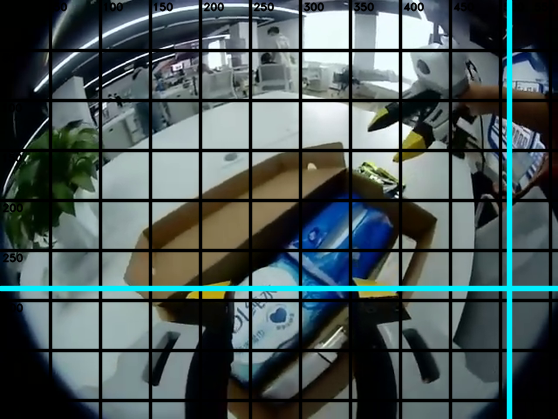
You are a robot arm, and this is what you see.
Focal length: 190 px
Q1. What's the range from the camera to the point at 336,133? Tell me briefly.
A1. Looks like 54.3 centimetres.

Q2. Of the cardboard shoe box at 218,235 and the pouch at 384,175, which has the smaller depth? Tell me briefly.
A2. Going with the cardboard shoe box.

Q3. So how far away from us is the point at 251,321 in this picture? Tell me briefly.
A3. Roughly 13.9 centimetres from the viewpoint.

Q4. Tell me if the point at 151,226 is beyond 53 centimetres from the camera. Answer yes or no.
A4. No.

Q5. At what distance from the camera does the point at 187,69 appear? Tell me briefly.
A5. Depth: 219.8 centimetres.

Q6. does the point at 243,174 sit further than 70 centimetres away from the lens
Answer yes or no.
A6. No.

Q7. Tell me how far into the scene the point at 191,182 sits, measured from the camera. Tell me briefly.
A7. Somewhere near 39.1 centimetres.

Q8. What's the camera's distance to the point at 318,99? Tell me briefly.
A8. It's 86.2 centimetres away.

